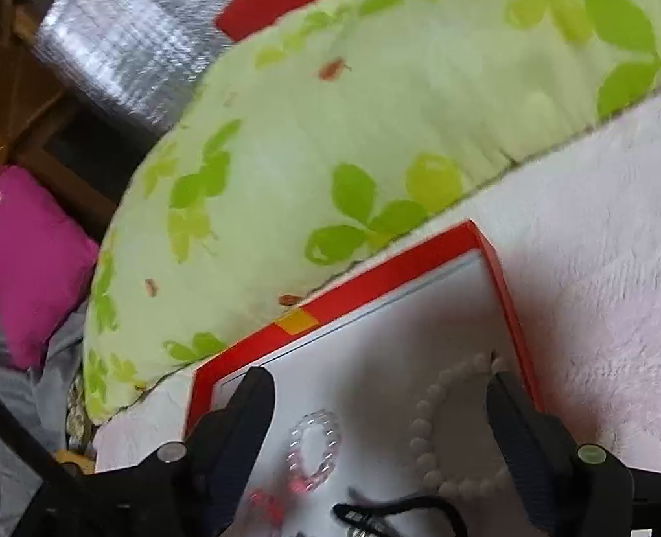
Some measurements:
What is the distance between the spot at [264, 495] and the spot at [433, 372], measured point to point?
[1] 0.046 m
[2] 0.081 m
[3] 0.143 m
[3]
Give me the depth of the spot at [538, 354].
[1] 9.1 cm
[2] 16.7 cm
[2]
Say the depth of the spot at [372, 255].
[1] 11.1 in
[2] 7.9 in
[1]
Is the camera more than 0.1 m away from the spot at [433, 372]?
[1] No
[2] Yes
[2]
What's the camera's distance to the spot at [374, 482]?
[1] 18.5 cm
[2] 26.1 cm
[1]
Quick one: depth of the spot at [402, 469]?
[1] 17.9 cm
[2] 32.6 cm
[1]
